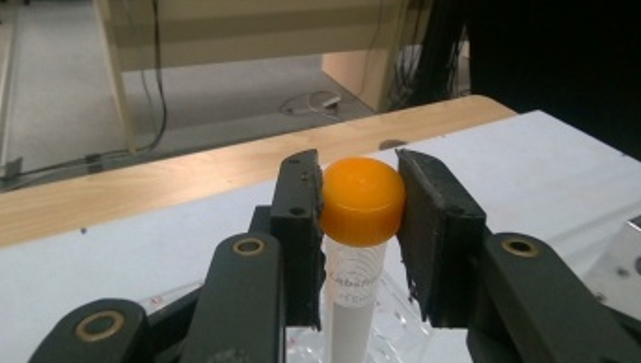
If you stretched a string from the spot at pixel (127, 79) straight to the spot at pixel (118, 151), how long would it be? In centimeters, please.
Straight-line distance, the spot at pixel (127, 79) to the spot at pixel (118, 151): 30.0 cm.
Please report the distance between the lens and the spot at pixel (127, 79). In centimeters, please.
The camera is separated from the spot at pixel (127, 79) by 141.8 cm.
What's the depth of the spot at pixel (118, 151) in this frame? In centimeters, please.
In this image, the depth of the spot at pixel (118, 151) is roughly 155.4 cm.
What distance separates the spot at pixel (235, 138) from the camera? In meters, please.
Measured from the camera, the spot at pixel (235, 138) is 1.707 m away.
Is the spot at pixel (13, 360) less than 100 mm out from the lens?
nope
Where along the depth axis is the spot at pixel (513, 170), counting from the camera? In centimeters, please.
Measured from the camera, the spot at pixel (513, 170) is 45.6 cm away.
